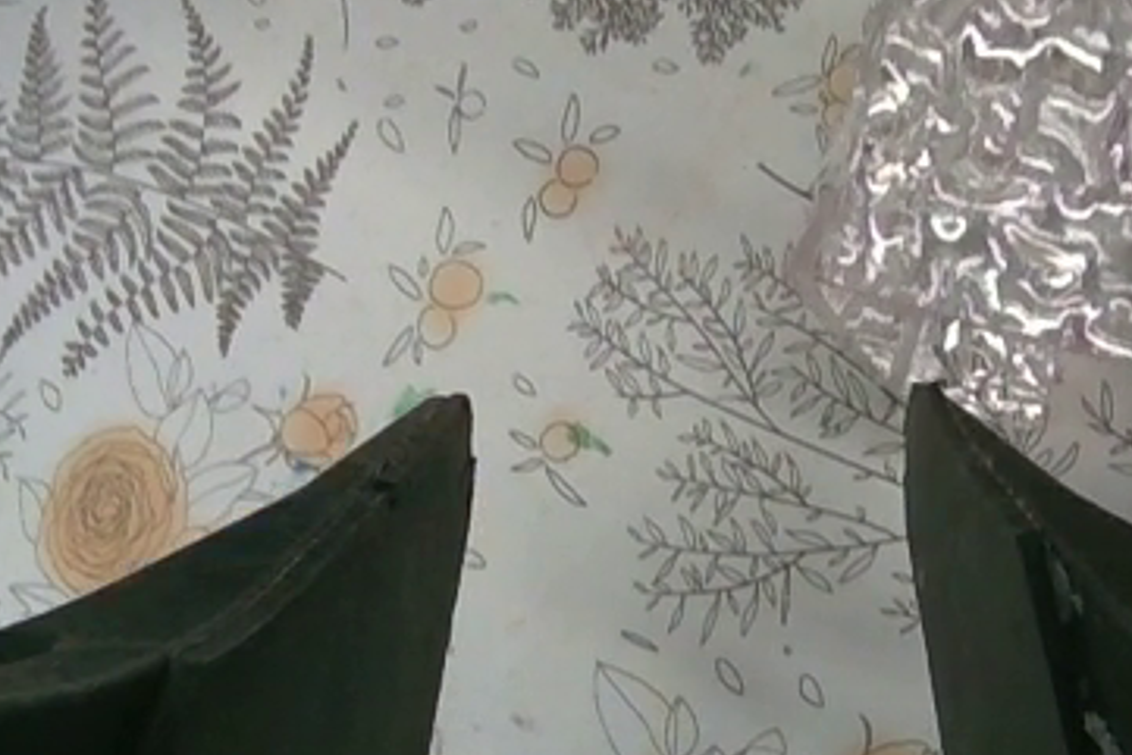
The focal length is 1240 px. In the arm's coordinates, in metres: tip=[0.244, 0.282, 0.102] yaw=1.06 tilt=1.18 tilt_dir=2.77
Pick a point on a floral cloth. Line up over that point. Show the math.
Floral cloth: at (189, 130)
Spot straight below the gripper: (843, 501)
Gap right in the image ≈ -0.159 m
Gap up in the image ≈ 0.093 m
Image right, in the arm's axes = (cos(yaw), sin(yaw)) = (cos(1.06), sin(1.06)) = (0.489, 0.872)
Image up, in the arm's axes = (-sin(yaw), cos(yaw)) = (-0.872, 0.489)
Move = gap right × image right + gap up × image up = -0.159 × (0.489, 0.872) + 0.093 × (-0.872, 0.489) = (-0.159, -0.093) m
Target = tip + move = (0.244, 0.282) + (-0.159, -0.093) = (0.085, 0.189) m
Distance to move = √((-0.159)² + (-0.093)²) = 0.184 m
Lined up before moving (within 0.02 m)? 0.184 ≥ 0.02, so no
